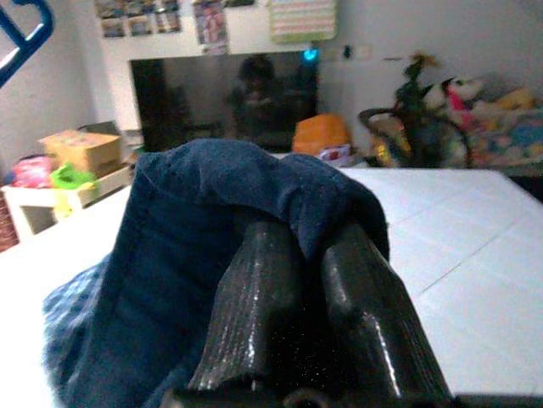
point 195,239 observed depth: 11.6 centimetres
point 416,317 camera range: 6.2 centimetres
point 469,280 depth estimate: 39.9 centimetres
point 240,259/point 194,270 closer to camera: Point 240,259
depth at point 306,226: 7.2 centimetres
